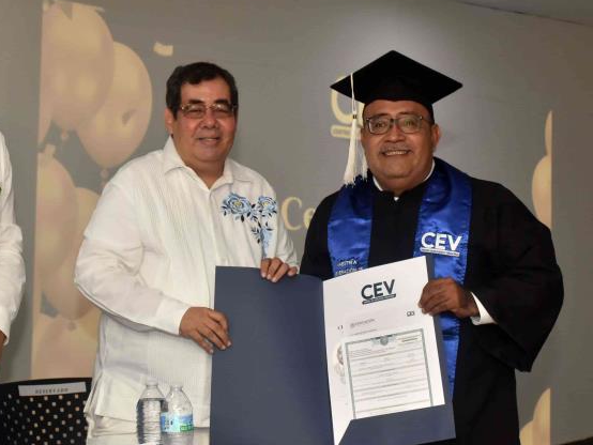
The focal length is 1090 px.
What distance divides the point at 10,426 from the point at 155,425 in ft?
4.29

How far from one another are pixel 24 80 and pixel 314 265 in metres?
2.07

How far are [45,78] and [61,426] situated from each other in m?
1.60

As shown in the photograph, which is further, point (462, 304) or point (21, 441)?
point (21, 441)

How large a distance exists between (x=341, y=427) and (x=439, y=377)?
267mm

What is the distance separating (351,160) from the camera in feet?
9.53

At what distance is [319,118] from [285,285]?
321cm

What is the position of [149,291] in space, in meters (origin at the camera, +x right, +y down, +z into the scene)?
(-0.39, 0.18, 2.86)

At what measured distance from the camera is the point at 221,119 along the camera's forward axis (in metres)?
3.03

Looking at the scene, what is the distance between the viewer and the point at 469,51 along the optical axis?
22.2 ft

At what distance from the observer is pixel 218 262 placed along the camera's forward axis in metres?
3.01

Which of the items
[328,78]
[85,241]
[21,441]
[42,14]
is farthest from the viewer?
[328,78]

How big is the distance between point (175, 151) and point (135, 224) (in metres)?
0.26

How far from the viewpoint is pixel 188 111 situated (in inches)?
119

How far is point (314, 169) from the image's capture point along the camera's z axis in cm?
583

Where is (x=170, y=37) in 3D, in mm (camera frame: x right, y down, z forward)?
(-587, -862, 5118)

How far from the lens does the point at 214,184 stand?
309 cm

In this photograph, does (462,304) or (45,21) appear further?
(45,21)

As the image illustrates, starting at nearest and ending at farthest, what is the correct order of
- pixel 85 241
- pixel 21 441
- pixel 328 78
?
pixel 85 241 < pixel 21 441 < pixel 328 78

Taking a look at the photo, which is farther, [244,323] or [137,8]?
[137,8]

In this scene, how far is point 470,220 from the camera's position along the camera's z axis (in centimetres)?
275

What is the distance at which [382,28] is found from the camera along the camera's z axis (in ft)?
20.4

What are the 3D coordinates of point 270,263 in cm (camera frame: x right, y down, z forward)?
(-7, 10, 271)
